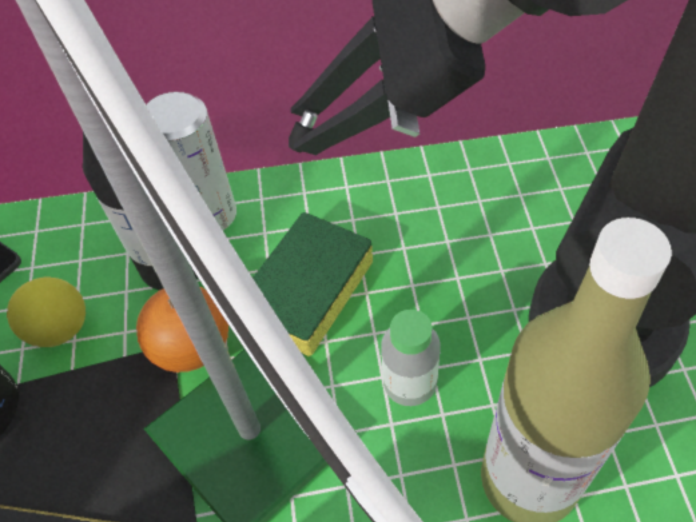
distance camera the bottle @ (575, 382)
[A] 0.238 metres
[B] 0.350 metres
[B]
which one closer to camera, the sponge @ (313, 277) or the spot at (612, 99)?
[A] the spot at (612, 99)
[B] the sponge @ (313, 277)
[B]
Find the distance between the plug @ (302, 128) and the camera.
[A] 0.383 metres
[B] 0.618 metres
[B]
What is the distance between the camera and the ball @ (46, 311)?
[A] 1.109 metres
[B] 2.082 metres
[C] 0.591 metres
[C]
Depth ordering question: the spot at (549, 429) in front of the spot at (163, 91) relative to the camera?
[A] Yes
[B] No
[A]
